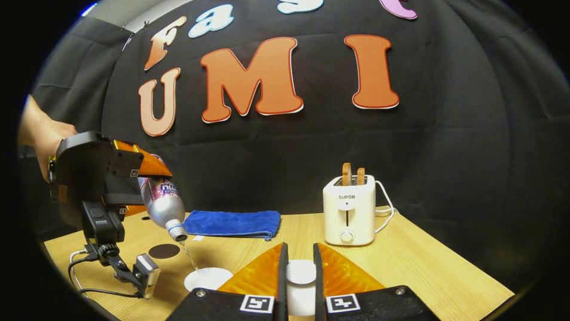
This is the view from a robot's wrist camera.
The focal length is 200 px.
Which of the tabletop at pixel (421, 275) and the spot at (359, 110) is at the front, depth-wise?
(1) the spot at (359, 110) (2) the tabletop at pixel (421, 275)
2
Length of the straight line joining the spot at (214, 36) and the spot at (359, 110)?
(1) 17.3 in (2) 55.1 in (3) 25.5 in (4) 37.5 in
3
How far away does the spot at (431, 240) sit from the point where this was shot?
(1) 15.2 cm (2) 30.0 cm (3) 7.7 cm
2
